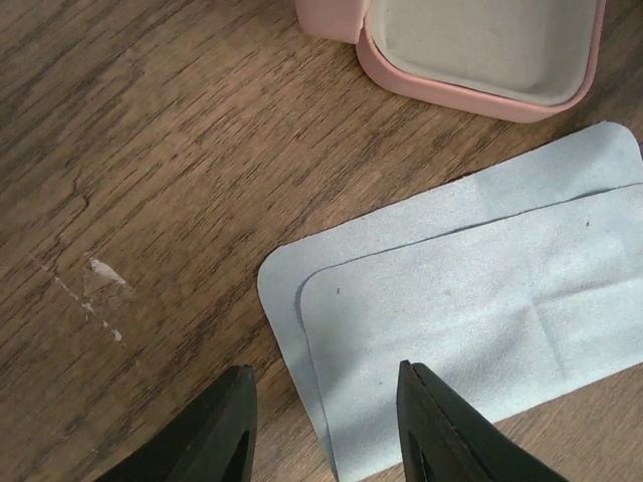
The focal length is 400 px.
Q1. How far apart are the fingertips and the pink case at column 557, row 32, in cm?
A1. 12.7

